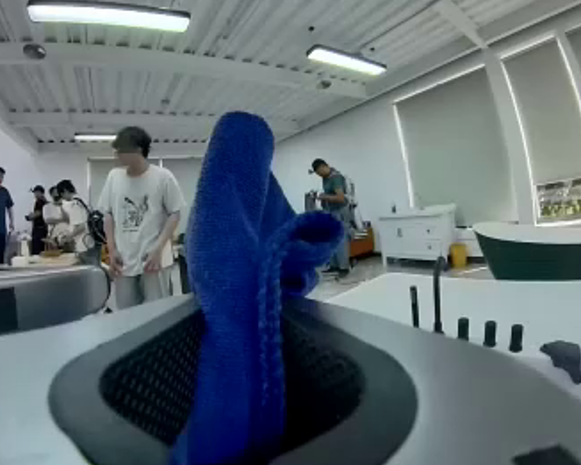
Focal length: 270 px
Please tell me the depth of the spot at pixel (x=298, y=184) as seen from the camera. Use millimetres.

5656 millimetres

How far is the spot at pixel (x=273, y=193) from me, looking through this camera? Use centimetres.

11.3 centimetres

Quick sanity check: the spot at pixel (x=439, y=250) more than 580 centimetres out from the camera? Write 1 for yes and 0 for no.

0

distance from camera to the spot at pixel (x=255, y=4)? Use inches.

70.0 inches

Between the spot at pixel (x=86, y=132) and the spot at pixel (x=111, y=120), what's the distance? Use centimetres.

55.2 centimetres

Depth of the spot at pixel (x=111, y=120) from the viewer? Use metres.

3.395 metres

